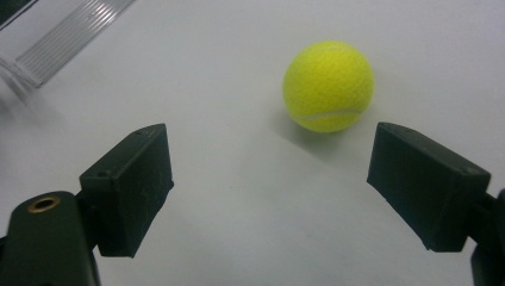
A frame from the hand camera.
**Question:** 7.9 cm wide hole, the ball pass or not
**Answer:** Yep.

